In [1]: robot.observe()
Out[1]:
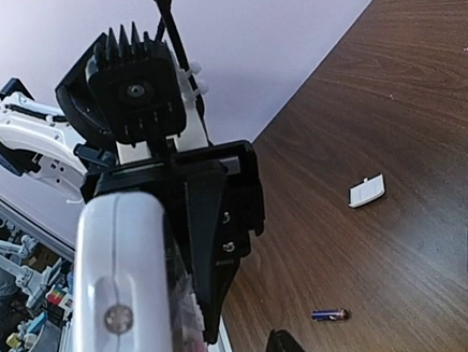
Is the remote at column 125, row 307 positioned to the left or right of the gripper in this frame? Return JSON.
{"answer": "left"}
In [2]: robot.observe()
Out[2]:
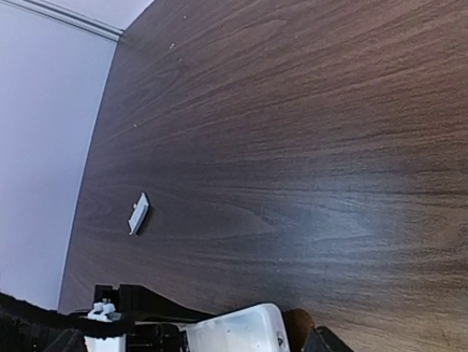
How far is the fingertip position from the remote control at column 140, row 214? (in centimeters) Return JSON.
{"answer_cm": 37.8}
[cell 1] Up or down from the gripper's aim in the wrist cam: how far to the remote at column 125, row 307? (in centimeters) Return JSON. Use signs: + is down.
{"down_cm": -3.2}
